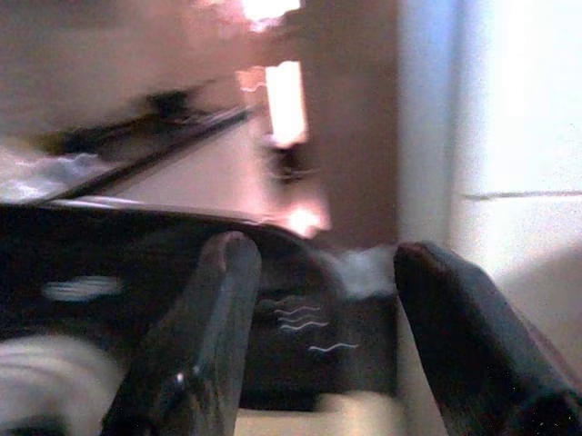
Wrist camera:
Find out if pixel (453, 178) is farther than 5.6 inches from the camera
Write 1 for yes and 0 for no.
1

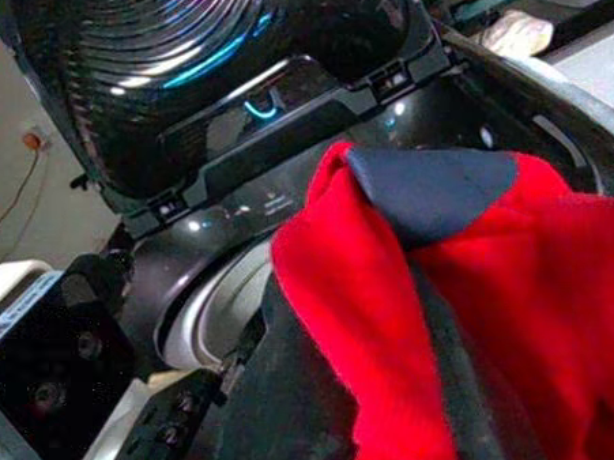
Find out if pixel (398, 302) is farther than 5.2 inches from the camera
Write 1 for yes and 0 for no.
0

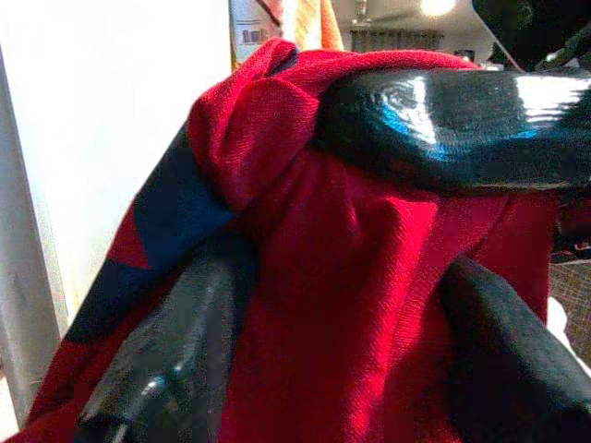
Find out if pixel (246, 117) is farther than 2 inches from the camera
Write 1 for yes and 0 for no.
1

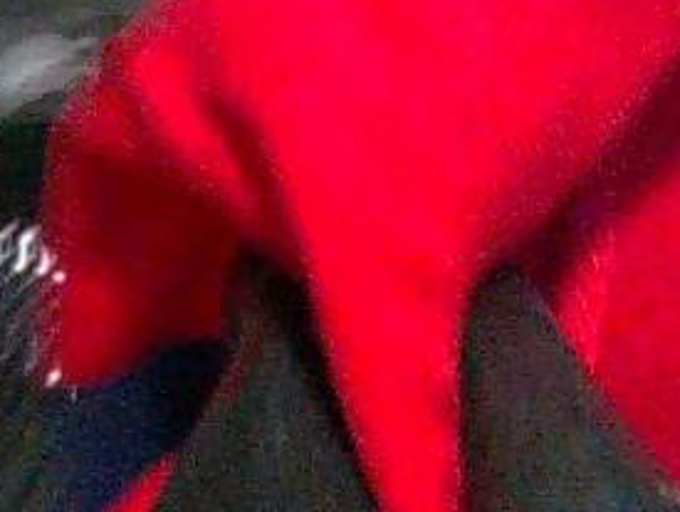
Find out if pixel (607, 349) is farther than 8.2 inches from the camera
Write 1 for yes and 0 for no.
0

